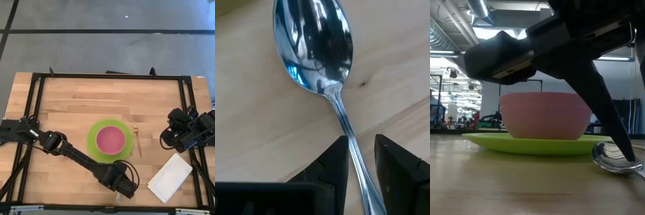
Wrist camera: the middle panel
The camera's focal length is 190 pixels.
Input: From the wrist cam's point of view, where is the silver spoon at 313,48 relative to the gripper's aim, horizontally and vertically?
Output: left 2 centimeters / up 5 centimeters
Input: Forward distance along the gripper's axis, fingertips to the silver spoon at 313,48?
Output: about 2 centimeters
